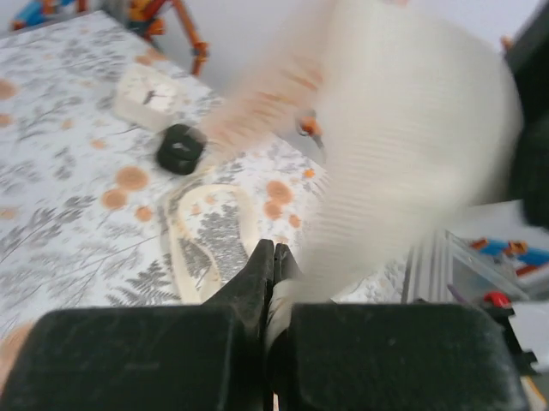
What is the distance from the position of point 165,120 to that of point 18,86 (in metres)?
0.190

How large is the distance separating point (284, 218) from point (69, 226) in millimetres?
283

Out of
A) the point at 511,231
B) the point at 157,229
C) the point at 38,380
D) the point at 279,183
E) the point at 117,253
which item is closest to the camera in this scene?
the point at 38,380

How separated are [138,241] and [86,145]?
0.154 m

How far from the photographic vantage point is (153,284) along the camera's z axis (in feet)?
1.222

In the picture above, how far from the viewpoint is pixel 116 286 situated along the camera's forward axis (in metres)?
0.354

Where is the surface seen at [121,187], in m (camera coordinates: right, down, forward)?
(-0.189, -0.023, 0.421)

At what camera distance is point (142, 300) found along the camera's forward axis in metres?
0.358

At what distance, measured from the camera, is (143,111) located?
0.473 m

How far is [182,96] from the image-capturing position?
1.865 ft

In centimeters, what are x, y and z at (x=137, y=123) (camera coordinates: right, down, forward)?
(-19.4, -12.0, 48.6)

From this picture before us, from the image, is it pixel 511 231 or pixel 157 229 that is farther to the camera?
pixel 511 231

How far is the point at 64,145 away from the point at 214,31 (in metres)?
0.351

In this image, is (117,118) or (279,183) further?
(279,183)

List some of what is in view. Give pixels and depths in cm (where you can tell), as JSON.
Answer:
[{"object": "white box", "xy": [147, 95], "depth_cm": 48.3}, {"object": "table", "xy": [60, 215], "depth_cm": 36.9}, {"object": "ribbon", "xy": [403, 145]}]

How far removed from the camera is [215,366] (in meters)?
0.033

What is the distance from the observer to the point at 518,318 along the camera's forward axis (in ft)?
1.176

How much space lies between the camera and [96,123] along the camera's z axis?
0.459 meters
